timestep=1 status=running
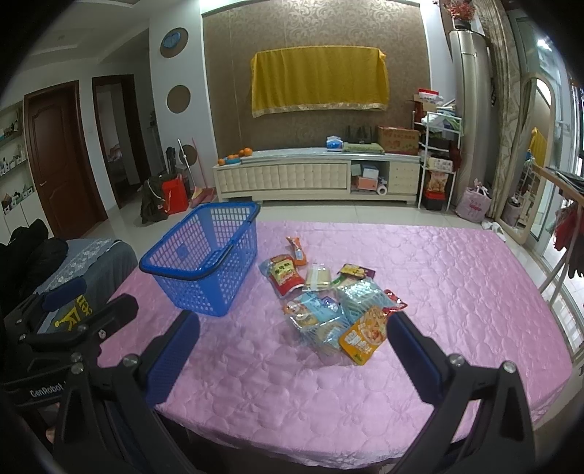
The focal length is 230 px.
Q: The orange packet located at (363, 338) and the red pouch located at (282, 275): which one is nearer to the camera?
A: I'd say the orange packet.
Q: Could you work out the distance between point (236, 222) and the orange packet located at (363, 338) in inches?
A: Somewhere around 15.2 inches.
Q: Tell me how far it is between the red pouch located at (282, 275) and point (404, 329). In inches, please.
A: About 14.6 inches.
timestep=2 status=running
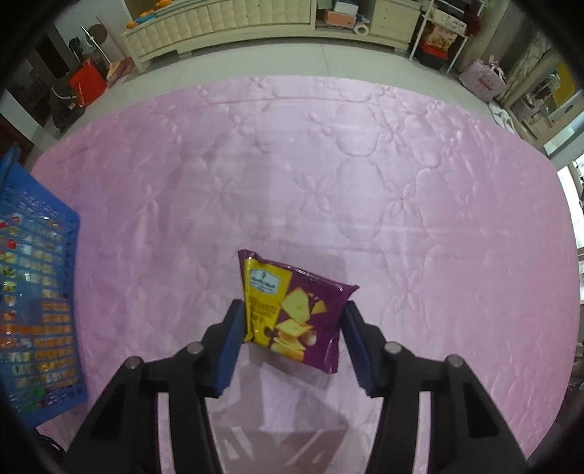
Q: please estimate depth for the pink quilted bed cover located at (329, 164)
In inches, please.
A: Around 7.4 inches.
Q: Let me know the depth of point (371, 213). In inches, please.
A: Its depth is about 7.0 inches.
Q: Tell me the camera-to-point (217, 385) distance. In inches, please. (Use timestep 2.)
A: 2.5 inches or so.
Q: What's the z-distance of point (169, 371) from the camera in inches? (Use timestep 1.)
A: Looks like 2.8 inches.
